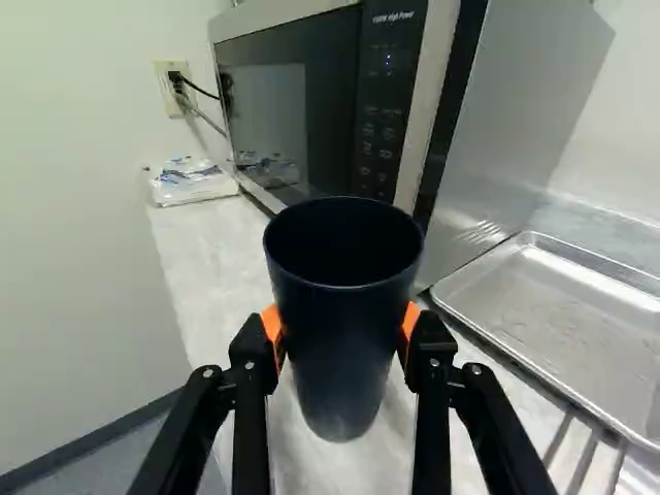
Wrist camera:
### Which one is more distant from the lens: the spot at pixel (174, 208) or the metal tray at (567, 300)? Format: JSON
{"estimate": "spot at pixel (174, 208)"}

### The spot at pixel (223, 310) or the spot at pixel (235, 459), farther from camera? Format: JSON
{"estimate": "spot at pixel (223, 310)"}

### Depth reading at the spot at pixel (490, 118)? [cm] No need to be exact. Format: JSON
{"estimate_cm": 21}

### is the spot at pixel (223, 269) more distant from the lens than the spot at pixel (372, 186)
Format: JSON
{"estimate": true}

